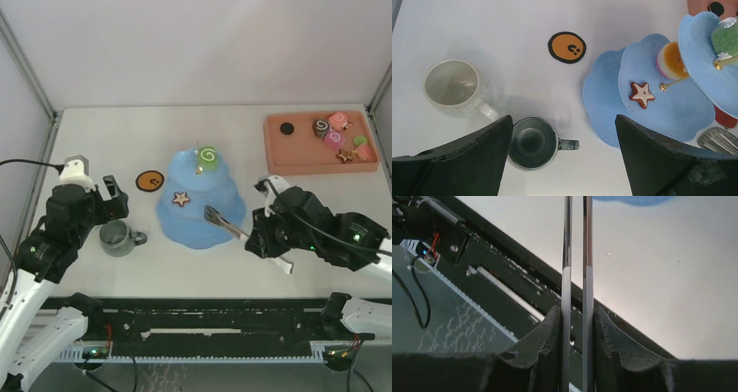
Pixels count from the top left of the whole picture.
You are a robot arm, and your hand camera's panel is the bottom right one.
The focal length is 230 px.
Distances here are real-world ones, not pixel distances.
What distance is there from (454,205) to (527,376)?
49.5 cm

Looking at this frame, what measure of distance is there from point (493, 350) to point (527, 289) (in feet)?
0.49

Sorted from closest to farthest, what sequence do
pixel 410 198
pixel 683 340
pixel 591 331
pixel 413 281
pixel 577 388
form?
pixel 591 331
pixel 683 340
pixel 577 388
pixel 410 198
pixel 413 281

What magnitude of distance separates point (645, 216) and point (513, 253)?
0.765 ft

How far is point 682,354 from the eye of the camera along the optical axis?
0.33 metres

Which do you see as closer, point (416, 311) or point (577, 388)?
point (577, 388)

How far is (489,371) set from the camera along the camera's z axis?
37mm

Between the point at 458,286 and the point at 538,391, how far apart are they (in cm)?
46.0

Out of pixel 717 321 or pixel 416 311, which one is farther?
pixel 416 311

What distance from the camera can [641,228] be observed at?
1.057 feet

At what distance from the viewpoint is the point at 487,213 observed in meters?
0.42

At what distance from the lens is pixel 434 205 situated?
462 mm

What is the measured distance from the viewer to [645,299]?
13.24 inches

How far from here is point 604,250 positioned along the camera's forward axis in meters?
0.35

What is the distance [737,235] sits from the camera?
0.907 ft

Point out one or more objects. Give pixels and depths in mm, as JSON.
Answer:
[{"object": "black rail", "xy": [512, 285], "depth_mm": 426}]

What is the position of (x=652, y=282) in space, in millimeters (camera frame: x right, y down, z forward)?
(129, -18, 328)

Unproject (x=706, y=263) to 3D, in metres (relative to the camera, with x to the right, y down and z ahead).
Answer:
(0.191, -0.041, 0.296)
